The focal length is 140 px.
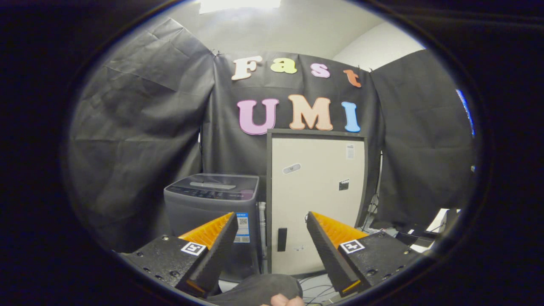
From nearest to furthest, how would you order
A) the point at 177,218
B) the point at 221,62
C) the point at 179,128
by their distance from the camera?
1. the point at 177,218
2. the point at 179,128
3. the point at 221,62

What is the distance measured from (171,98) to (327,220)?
2.996 feet

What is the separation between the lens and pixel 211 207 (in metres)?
0.39

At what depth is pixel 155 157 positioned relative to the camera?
1.642ft

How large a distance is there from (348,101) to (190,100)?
120.1 centimetres

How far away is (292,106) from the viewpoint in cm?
93.1

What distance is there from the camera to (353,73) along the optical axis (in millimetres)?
992

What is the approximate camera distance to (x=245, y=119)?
95.1 cm

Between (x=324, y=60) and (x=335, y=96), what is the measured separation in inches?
20.20

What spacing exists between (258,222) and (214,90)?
1.05 metres

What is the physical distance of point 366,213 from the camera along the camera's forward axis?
1.12 meters

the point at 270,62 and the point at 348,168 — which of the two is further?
the point at 270,62

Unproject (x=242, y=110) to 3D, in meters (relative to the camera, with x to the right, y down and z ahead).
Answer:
(-0.245, -0.406, 0.943)

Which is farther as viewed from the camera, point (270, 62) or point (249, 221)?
point (270, 62)

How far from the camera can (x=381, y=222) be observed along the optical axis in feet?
3.20

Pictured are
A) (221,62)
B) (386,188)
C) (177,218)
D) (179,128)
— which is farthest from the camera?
(386,188)

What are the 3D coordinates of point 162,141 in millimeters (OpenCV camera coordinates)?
(-590, -104, 545)

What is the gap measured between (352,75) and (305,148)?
129.0 cm

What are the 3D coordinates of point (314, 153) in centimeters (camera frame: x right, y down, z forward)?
(12.1, -1.9, 42.3)

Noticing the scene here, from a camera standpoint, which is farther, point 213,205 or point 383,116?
point 383,116

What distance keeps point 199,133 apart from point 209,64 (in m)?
0.72

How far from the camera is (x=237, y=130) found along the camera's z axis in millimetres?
954

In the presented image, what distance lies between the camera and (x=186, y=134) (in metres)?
0.72
